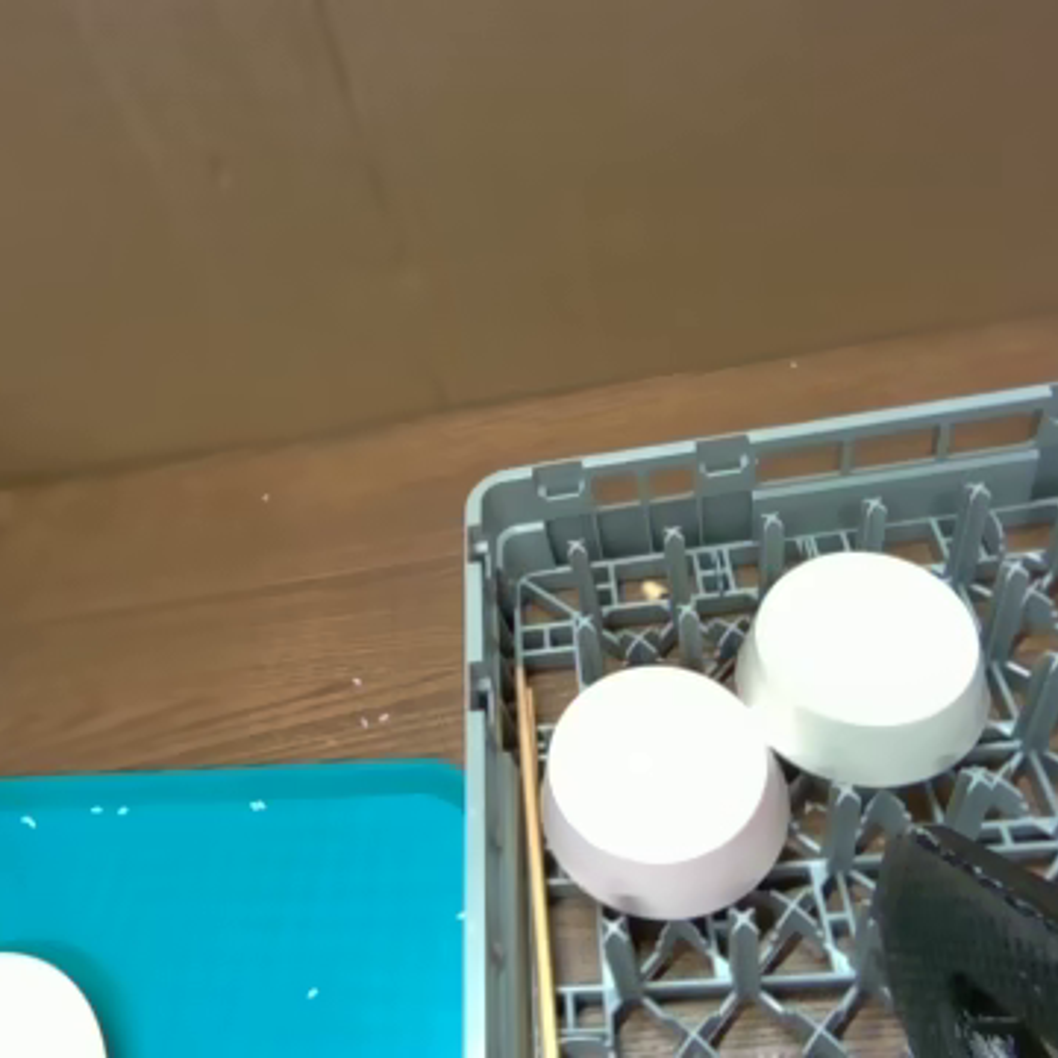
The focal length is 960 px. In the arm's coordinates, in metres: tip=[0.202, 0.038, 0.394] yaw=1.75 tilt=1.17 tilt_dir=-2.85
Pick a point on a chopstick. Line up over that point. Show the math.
Chopstick: pixel (536, 871)
Spot straight below the gripper: below the picture
Error right in the picture: about -0.042 m
Error up in the picture: about 0.153 m
Picture right, in the arm's axes = (cos(yaw), sin(yaw)) = (cos(1.75), sin(1.75)) = (-0.178, 0.984)
Picture up, in the arm's axes = (-sin(yaw), cos(yaw)) = (-0.984, -0.178)
Move = error right * picture right + error up * picture up = -0.042 * (-0.178, 0.984) + 0.153 * (-0.984, -0.178) = (-0.143, -0.069) m
Goal = tip + move = (0.202, 0.038) + (-0.143, -0.069) = (0.059, -0.031) m
Length of the move = sqrt((-0.143)^2 + (-0.069)^2) = 0.159 m
Already lined up (within 0.02 m)? 0.159 >= 0.02, so no
